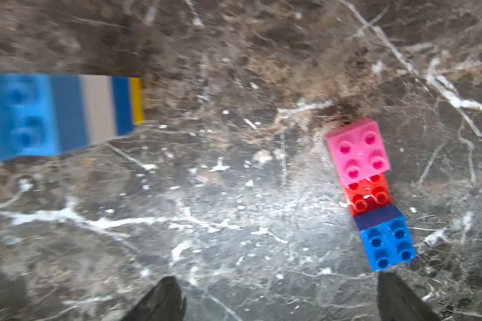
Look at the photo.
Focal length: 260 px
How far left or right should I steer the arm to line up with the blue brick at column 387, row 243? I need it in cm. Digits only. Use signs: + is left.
-7.3

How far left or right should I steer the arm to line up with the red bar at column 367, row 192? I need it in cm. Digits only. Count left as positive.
-6.3

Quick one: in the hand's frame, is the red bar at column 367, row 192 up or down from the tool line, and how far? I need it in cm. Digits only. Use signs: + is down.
2.8

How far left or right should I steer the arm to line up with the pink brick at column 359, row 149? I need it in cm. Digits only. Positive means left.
-5.0

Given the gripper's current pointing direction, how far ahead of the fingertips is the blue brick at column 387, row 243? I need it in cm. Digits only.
6.8

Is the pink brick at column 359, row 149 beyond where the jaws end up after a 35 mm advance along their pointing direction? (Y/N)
Y

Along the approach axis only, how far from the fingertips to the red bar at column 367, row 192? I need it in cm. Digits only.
9.3

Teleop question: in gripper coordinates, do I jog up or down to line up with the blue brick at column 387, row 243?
down

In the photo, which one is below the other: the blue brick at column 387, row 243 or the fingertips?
the fingertips

